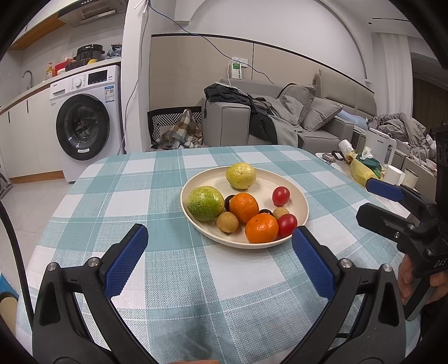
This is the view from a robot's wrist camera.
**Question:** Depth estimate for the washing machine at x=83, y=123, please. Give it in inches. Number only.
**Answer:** 39.7

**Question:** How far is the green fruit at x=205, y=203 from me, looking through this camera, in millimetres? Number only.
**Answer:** 211

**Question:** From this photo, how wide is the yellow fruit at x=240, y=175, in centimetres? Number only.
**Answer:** 4.9

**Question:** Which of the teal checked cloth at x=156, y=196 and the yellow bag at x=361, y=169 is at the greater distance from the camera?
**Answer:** yellow bag

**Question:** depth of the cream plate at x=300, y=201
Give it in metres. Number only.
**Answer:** 0.257

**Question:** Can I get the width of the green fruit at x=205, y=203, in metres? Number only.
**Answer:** 0.049

